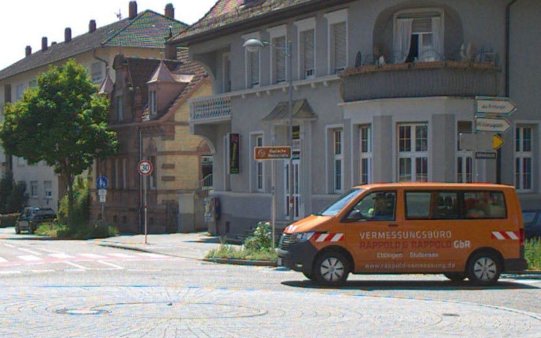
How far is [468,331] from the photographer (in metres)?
11.9

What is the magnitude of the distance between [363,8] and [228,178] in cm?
1357

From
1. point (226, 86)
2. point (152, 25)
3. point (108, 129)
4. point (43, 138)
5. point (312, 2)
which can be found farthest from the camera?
point (152, 25)

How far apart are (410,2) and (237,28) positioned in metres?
10.3

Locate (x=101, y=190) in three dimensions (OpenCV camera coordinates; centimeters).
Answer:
(-856, 102, 5216)

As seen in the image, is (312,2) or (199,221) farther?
(199,221)

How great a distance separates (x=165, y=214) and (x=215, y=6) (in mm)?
11284

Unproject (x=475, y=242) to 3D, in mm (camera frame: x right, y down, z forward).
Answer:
(3963, 1379, 20484)

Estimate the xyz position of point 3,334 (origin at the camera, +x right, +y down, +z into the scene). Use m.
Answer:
(-2.79, 1.65, 10.61)

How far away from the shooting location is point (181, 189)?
53.1 m

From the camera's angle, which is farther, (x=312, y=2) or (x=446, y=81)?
(x=312, y=2)

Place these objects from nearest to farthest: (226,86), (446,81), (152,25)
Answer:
(446,81) → (226,86) → (152,25)

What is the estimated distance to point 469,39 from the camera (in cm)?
3398

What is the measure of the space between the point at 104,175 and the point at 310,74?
17103mm

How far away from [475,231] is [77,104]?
37.4 metres

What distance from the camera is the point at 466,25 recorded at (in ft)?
111

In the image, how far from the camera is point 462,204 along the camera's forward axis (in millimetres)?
21965

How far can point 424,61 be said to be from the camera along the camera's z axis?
34912 mm

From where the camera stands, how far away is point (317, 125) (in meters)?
37.5

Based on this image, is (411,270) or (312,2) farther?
(312,2)

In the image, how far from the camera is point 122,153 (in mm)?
56949

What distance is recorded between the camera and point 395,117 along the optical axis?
32.9 metres

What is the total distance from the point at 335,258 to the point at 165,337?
991 centimetres
